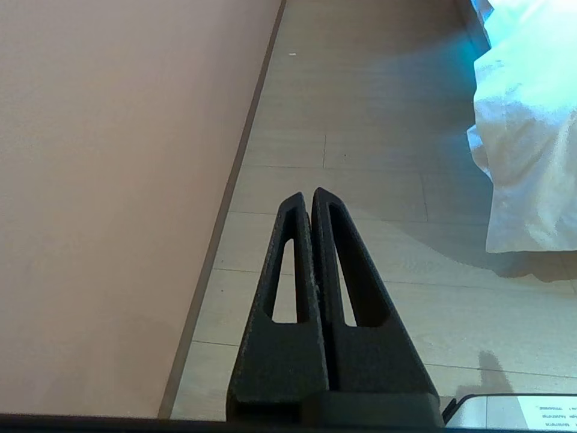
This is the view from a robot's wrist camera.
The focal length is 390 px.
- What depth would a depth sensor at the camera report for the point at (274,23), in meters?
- 1.888 m
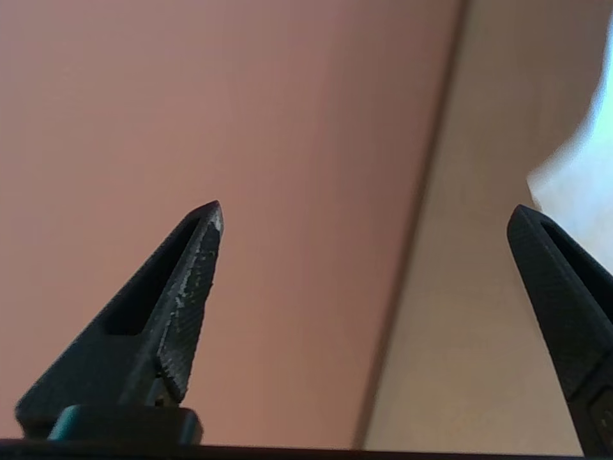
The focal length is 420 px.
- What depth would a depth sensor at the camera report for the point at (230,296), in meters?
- 0.853 m
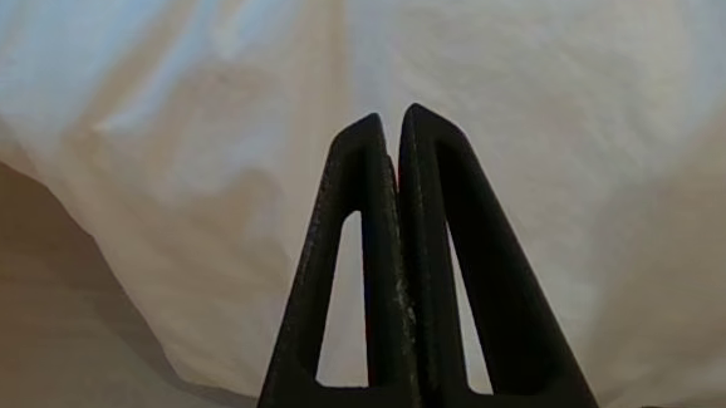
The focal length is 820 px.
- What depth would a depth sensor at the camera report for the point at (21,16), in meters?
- 0.546 m
